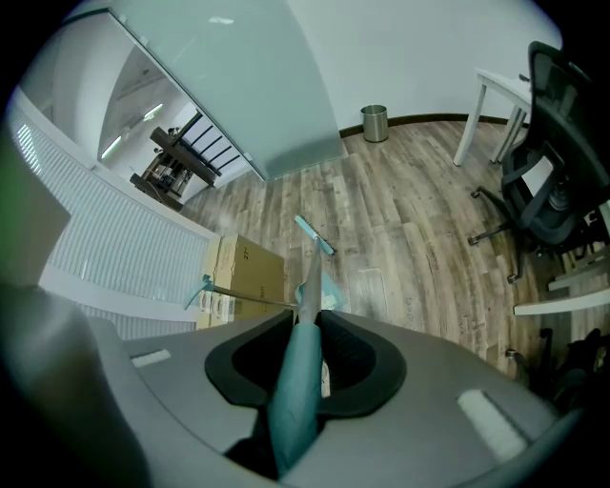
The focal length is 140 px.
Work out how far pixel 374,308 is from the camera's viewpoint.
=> 28 in
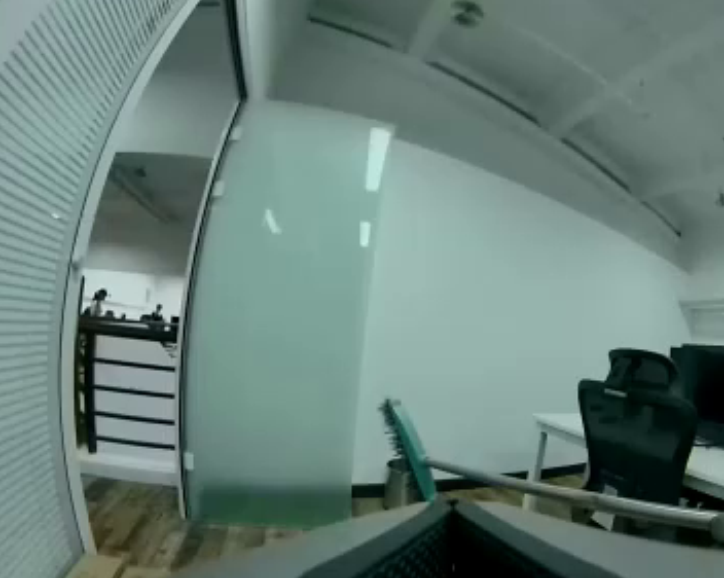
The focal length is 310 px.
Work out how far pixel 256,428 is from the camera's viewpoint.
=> 58 in
